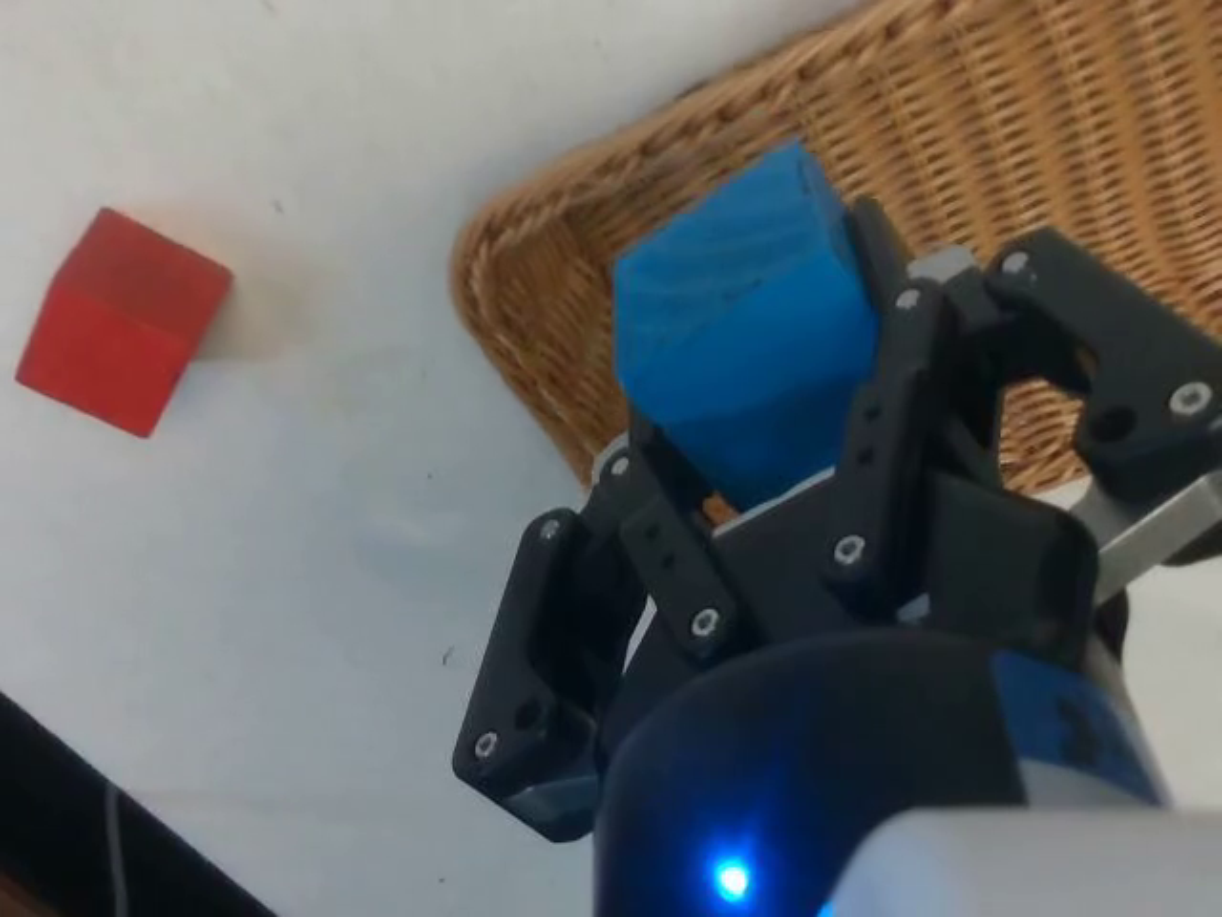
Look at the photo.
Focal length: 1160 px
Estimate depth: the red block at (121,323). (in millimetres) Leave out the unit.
385

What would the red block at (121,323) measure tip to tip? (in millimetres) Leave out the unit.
67

